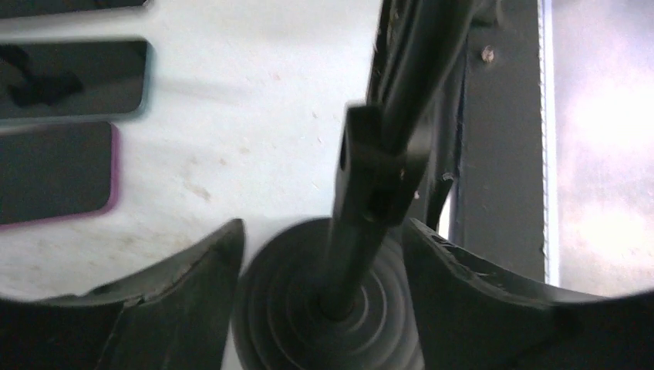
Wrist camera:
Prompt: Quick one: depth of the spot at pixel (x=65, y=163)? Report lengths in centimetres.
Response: 23.1 cm.

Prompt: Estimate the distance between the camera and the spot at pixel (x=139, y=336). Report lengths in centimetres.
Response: 6.4 cm.

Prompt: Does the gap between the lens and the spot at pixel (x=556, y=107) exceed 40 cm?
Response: Nope.

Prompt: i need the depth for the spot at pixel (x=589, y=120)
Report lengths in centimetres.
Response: 24.6 cm.

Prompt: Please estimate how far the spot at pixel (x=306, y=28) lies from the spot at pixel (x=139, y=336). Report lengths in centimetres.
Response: 26.6 cm.

